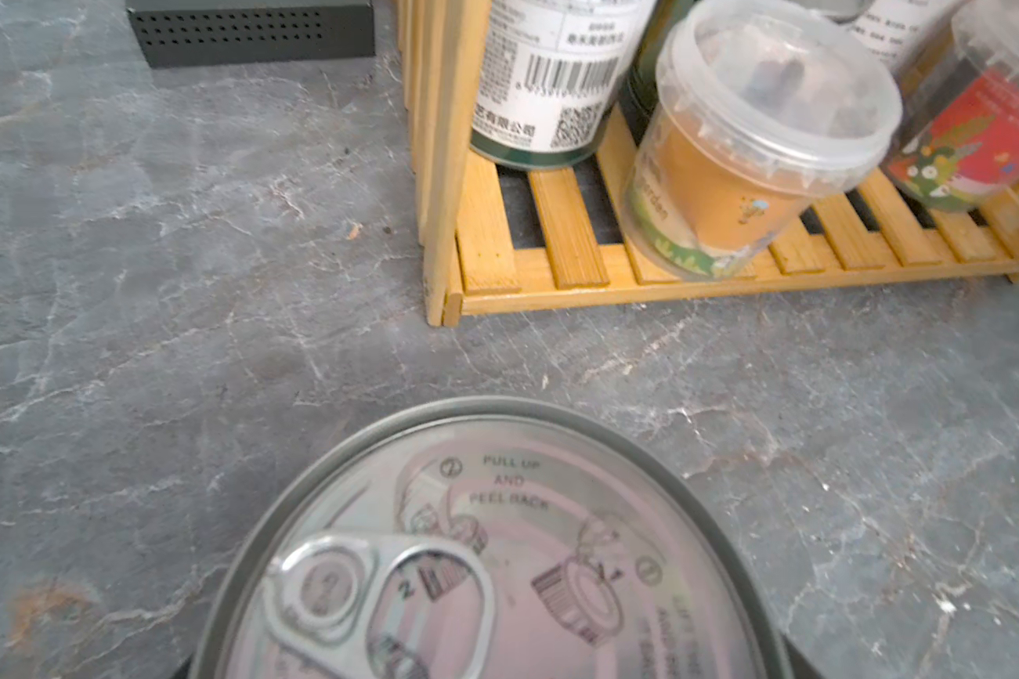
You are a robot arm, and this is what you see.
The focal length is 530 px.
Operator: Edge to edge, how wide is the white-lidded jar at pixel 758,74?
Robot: Somewhere near 0.057 m.
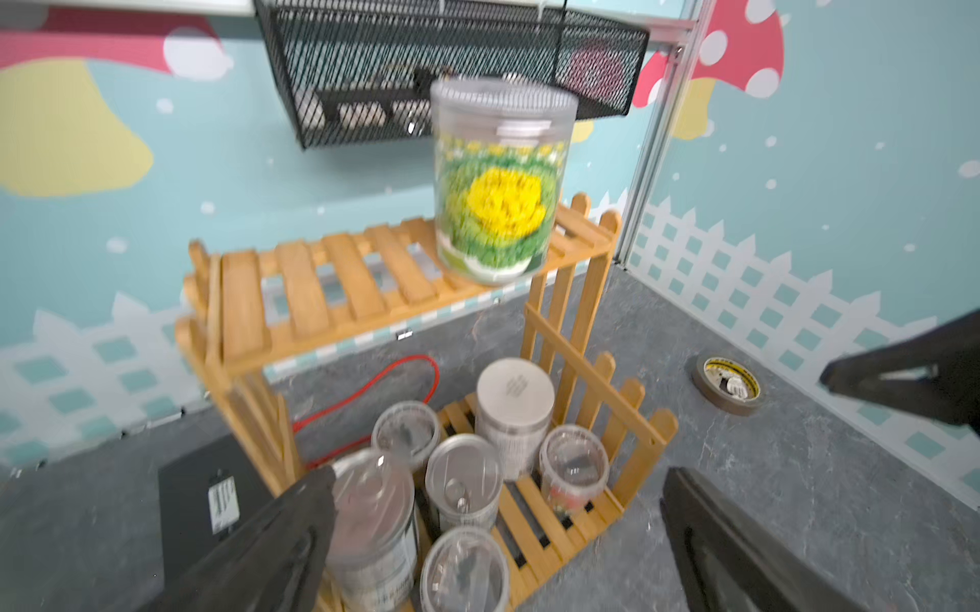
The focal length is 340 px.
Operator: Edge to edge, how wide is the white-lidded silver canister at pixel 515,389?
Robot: Somewhere near 0.074 m.
